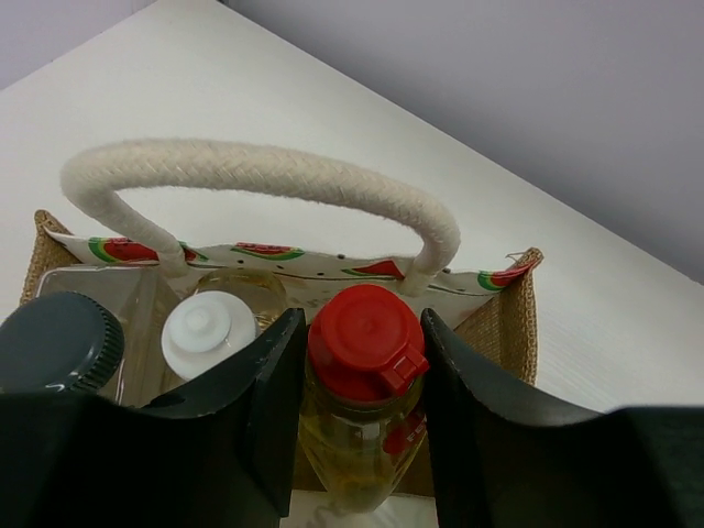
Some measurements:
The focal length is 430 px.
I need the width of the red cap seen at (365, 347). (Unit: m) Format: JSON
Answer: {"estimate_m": 0.031}
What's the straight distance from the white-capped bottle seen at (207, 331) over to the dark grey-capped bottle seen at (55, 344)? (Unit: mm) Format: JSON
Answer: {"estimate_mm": 48}
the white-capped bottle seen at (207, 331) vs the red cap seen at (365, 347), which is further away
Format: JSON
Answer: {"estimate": "white-capped bottle"}
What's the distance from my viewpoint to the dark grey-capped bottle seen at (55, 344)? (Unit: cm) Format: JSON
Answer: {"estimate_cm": 13.2}
